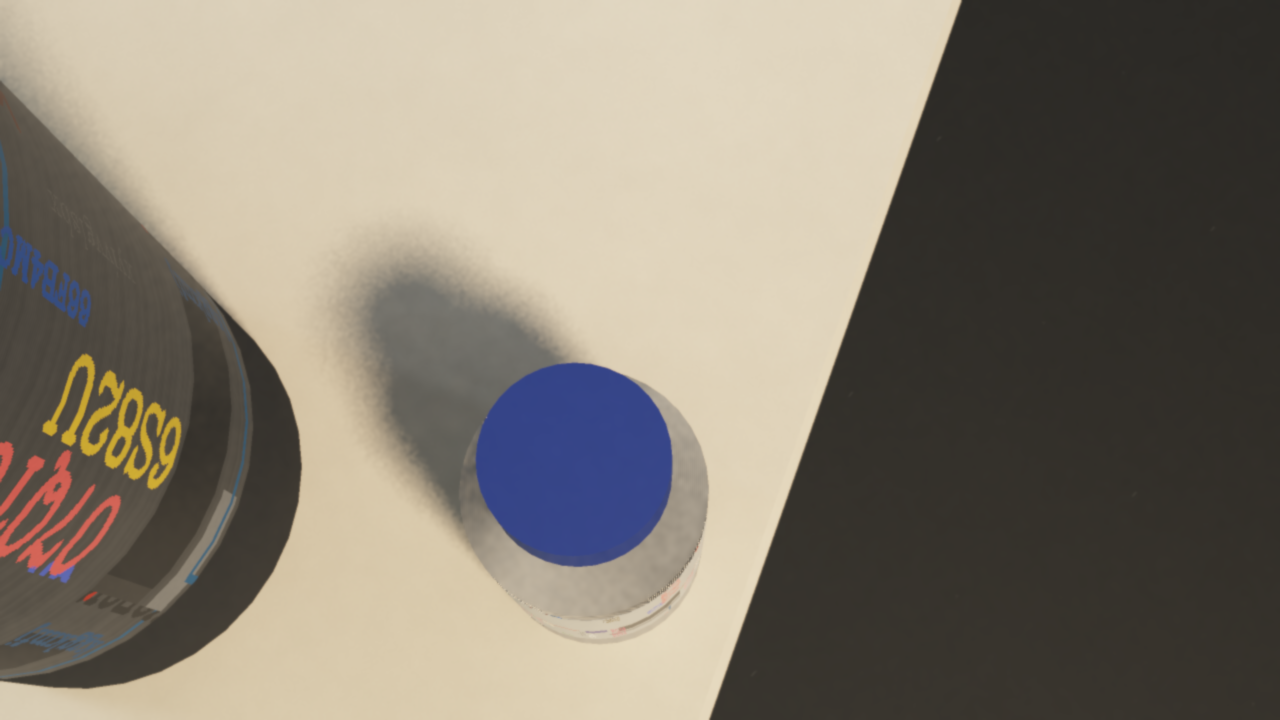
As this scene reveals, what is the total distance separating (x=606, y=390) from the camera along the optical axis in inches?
9.33

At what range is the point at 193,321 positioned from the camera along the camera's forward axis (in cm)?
26.0

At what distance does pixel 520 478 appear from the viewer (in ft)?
0.77

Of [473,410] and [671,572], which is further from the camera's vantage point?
[473,410]

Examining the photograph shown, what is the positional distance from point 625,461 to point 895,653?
0.91m

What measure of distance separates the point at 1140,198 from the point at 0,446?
3.635 feet

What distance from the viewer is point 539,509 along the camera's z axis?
233mm

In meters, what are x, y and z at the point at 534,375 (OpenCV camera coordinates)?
(-0.016, 0.002, 0.238)

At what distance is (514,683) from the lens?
315 mm

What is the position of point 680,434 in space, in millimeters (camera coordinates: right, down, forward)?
(7, 12, 257)

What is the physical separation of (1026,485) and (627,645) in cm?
86.6

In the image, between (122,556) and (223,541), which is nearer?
(122,556)

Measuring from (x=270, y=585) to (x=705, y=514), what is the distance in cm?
11.0

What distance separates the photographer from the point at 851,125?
345 millimetres

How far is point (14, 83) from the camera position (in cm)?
35.2

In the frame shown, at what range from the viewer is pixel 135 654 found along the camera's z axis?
29.2 centimetres

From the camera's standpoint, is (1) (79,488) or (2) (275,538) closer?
(1) (79,488)

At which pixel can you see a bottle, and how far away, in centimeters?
[587, 501], 23.3 centimeters
